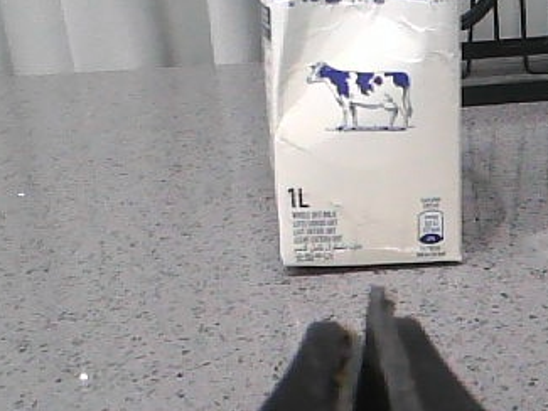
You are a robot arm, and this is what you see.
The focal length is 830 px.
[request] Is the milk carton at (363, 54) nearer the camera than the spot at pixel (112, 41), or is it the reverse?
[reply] The milk carton at (363, 54) is nearer.
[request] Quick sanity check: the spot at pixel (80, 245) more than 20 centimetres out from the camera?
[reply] yes
